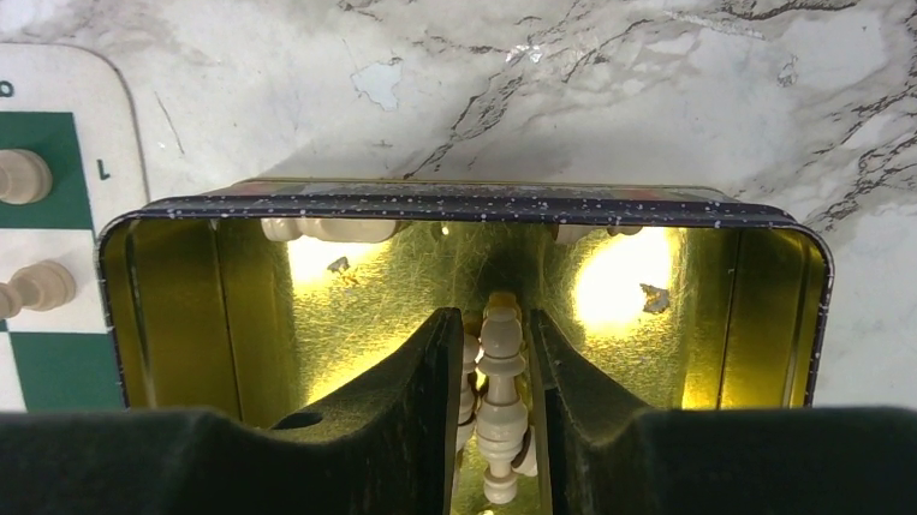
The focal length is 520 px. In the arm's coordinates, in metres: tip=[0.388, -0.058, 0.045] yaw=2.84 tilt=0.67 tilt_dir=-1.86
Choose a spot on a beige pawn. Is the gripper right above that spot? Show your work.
Beige pawn: pixel (40, 289)
Going straight down, the gripper lands at: (497, 300)
Offset right in the image: about -0.149 m
Offset up in the image: about 0.006 m
Image right, in the arm's axes = (cos(yaw), sin(yaw)) = (cos(2.84), sin(2.84)) = (-0.955, 0.297)
Image up, in the arm's axes = (-sin(yaw), cos(yaw)) = (-0.297, -0.955)
Move = offset right * image right + offset up * image up = -0.149 * (-0.955, 0.297) + 0.006 * (-0.297, -0.955) = (0.141, -0.050) m
Target = tip + move = (0.388, -0.058) + (0.141, -0.050) = (0.529, -0.108) m
Distance to move = sqrt(0.141^2 + (-0.050)^2) = 0.150 m
Lined up (within 0.02 m)? 0.150 >= 0.02, so no
